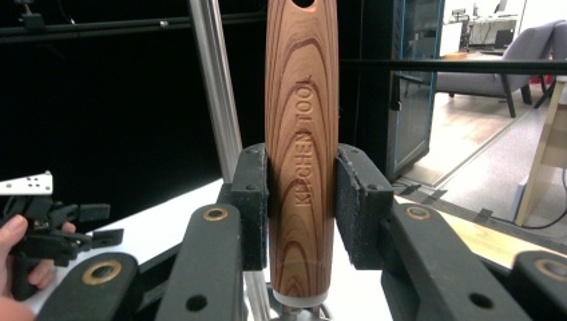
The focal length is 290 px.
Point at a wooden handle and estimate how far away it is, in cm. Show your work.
Location: (301, 50)
Endpoints: (268, 153), (336, 153)
Apparent size = 336 − 268 = 68 px
Actual size ≈ 2.2 cm
Depth = focal length × actual size ÷ apparent size = 290 × 2.2 ÷ 68 = 9.4 cm
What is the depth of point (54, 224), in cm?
39.0
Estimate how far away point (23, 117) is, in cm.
90.9
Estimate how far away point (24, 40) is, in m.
0.826
